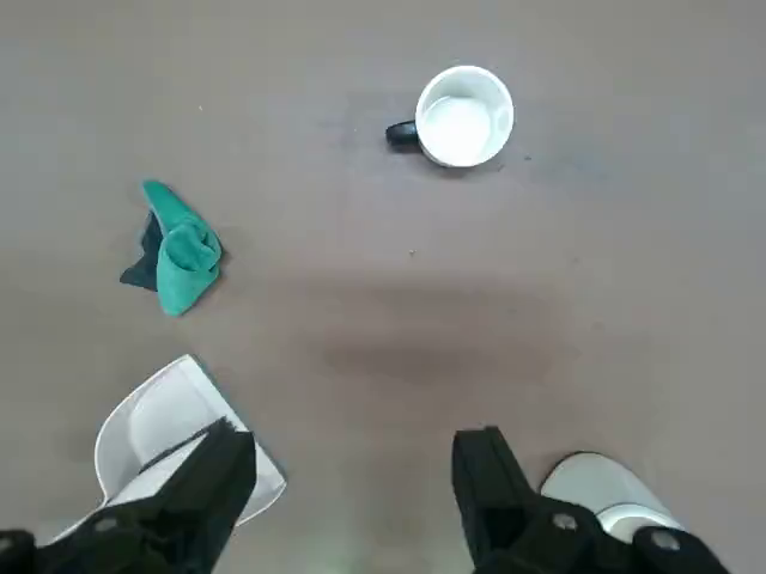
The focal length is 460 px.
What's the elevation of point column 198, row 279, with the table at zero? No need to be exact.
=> 3 cm
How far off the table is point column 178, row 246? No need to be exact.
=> 4 cm
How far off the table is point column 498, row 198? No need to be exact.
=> 0 cm
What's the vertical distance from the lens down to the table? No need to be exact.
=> 56 cm
